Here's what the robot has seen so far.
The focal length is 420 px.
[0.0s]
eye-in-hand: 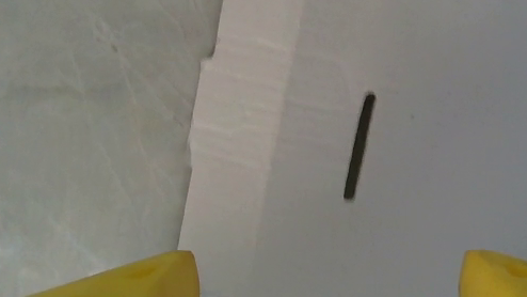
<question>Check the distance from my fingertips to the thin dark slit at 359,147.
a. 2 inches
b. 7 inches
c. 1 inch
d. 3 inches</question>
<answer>d.</answer>
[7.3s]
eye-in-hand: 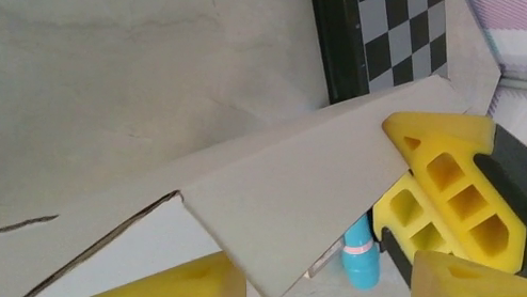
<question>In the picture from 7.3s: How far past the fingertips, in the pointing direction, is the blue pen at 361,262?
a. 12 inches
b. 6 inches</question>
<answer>a.</answer>
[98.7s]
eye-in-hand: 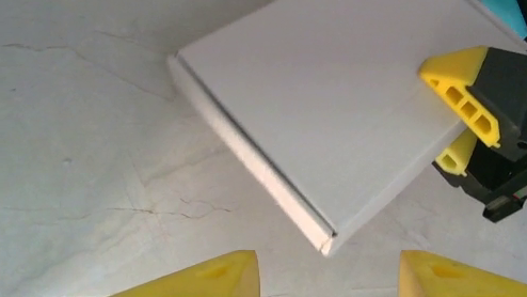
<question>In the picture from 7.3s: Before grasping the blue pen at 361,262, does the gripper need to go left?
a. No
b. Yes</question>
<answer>a.</answer>
